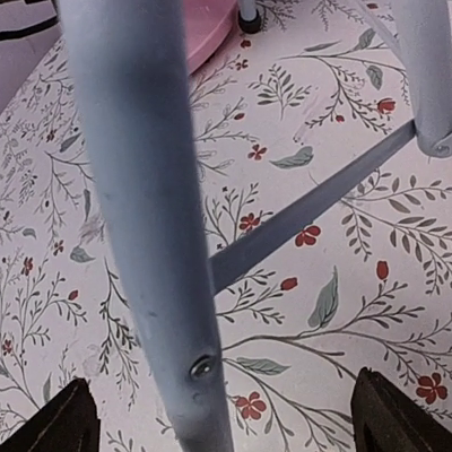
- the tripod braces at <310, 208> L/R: right
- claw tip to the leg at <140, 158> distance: 0.08 m
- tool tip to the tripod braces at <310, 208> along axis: 0.03 m
